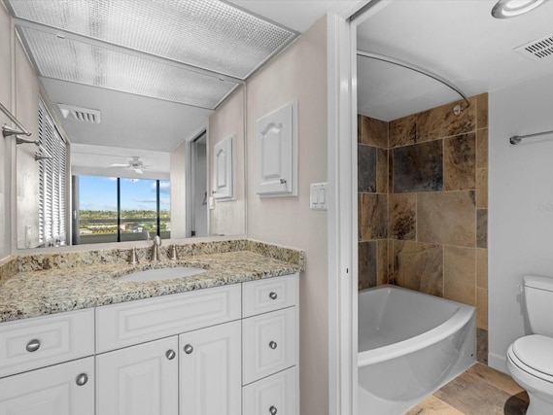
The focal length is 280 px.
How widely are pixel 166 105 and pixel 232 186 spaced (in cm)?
64

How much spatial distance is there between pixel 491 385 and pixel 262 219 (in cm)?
200

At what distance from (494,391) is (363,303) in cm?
101

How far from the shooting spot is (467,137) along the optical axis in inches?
93.5

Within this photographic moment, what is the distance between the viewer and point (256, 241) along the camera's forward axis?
5.83ft

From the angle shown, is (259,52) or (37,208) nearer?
(37,208)

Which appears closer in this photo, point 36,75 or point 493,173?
point 36,75

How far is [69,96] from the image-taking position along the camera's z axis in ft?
4.47

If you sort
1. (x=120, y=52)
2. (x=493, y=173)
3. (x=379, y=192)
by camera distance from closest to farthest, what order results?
(x=120, y=52) → (x=493, y=173) → (x=379, y=192)

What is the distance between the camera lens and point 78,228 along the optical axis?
1356 mm

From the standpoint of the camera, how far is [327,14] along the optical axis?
1280mm

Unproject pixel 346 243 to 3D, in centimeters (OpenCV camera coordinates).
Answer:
(31, 16, 127)

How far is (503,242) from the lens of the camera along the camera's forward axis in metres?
2.20

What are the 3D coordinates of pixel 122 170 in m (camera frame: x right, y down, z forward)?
(-0.84, -0.20, 1.49)

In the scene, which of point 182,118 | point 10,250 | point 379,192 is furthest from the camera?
point 379,192

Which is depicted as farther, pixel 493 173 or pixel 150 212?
pixel 493 173

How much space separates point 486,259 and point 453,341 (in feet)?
2.34

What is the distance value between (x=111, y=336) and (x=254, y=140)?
4.23ft

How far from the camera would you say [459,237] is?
2.43 metres

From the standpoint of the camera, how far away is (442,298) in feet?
8.20

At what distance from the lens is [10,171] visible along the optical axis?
1120 millimetres

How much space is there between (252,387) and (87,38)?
1.82 meters

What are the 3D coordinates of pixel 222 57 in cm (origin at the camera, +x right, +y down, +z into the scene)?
(-32, -87, 163)
